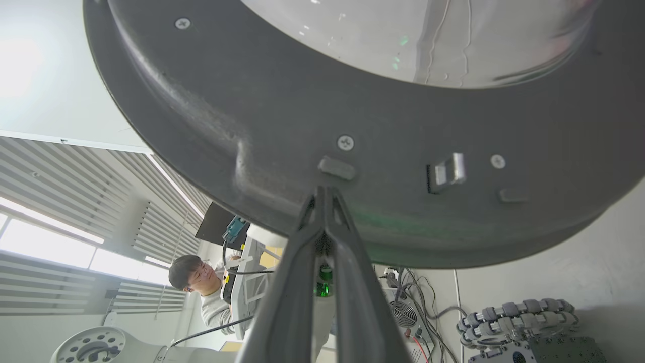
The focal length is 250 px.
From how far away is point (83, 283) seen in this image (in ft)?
7.875

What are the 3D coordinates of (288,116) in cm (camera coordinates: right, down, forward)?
(-1.7, -3.5, 14.0)

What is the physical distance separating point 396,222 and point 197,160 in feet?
0.358

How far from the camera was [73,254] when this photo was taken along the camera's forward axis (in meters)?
2.292

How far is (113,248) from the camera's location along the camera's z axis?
2.657 metres

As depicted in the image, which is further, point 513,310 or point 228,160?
point 513,310

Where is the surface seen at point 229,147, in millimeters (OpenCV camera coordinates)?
(-46, -16, 128)

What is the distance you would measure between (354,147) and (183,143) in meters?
0.092

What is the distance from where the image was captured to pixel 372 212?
0.127m

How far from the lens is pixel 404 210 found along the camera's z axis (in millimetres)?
129

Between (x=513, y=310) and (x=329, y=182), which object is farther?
(x=513, y=310)

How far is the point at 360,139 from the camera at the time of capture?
0.471 feet

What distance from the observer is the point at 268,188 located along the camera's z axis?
12.5cm

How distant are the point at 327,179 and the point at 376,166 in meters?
0.030

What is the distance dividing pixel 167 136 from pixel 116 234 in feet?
10.972

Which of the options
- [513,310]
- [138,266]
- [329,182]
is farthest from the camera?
[138,266]

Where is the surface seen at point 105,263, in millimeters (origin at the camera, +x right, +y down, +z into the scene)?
(-2290, 911, 2594)

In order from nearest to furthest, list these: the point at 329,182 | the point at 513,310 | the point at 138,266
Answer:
the point at 329,182 < the point at 513,310 < the point at 138,266

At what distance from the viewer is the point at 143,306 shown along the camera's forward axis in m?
3.079

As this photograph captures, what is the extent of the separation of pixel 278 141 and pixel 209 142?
0.118 ft

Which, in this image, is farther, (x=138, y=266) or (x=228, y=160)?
(x=138, y=266)

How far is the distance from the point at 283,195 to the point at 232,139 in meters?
0.040

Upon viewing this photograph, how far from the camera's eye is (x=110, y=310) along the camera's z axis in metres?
2.679
